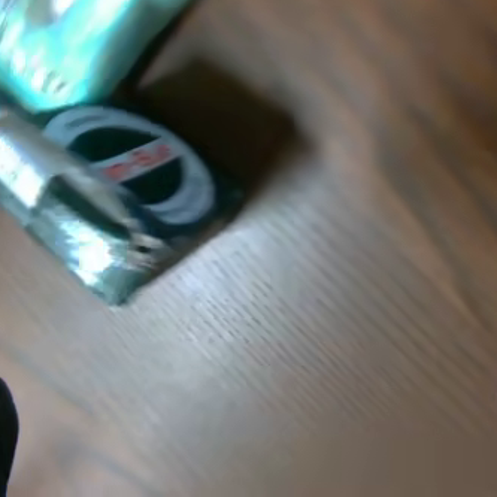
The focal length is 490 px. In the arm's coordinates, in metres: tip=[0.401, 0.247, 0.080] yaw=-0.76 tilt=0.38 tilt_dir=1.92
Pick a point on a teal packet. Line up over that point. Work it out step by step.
Teal packet: at (58, 20)
Spot straight below the gripper: (325, 262)
Error right in the picture ≈ -0.075 m
Error up in the picture ≈ 0.080 m
Picture right, in the arm's axes = (cos(yaw), sin(yaw)) = (cos(-0.76), sin(-0.76)) = (0.725, -0.689)
Picture up, in the arm's axes = (-sin(yaw), cos(yaw)) = (0.689, 0.725)
Move = error right * picture right + error up * picture up = -0.075 * (0.725, -0.689) + 0.080 * (0.689, 0.725) = (0.001, 0.110) m
Goal = tip + move = (0.401, 0.247) + (0.001, 0.110) = (0.402, 0.357) m
Length of the move = sqrt(0.001^2 + 0.110^2) = 0.110 m
Lined up already (within 0.02 m)? 0.110 >= 0.02, so no
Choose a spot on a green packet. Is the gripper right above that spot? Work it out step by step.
Green packet: at (94, 176)
Spot straight below the gripper: (325, 262)
Error right in the picture ≈ -0.054 m
Error up in the picture ≈ 0.037 m
Picture right, in the arm's axes = (cos(yaw), sin(yaw)) = (cos(-0.76), sin(-0.76)) = (0.725, -0.689)
Picture up, in the arm's axes = (-sin(yaw), cos(yaw)) = (0.689, 0.725)
Move = error right * picture right + error up * picture up = -0.054 * (0.725, -0.689) + 0.037 * (0.689, 0.725) = (-0.014, 0.064) m
Goal = tip + move = (0.401, 0.247) + (-0.014, 0.064) = (0.387, 0.311) m
Length of the move = sqrt((-0.014)^2 + 0.064^2) = 0.066 m
Lined up (within 0.02 m)? 0.066 >= 0.02, so no
